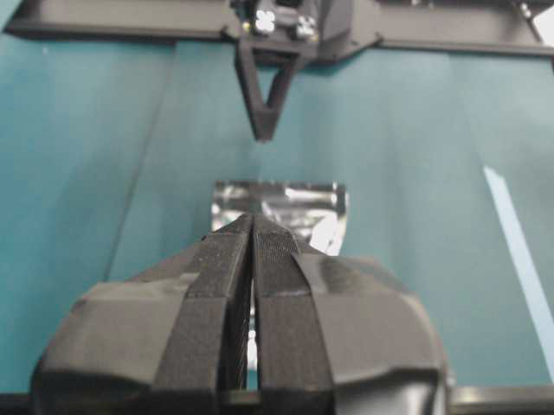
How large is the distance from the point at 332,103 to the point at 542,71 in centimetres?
25.5

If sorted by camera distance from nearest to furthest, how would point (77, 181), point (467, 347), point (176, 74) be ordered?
point (467, 347) → point (77, 181) → point (176, 74)

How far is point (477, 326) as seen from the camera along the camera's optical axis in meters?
0.366

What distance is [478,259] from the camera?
40.9cm

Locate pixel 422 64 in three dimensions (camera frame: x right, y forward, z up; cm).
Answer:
(17.7, 62.4, 15.9)

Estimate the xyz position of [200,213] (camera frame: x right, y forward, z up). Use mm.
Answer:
(-53, 441, -7)

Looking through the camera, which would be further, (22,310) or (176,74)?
(176,74)

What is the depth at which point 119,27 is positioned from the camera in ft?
2.200

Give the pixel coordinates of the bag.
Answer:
[299, 201]

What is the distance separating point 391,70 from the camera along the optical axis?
0.613 meters

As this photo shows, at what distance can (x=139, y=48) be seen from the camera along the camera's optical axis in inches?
25.28

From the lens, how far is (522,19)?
71.4cm

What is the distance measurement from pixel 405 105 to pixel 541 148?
134mm

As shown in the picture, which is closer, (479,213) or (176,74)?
(479,213)

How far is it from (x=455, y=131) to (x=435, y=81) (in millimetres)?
93

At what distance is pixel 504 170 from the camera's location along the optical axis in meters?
0.487

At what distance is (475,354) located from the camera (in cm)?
35.0

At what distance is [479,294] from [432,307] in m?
0.037
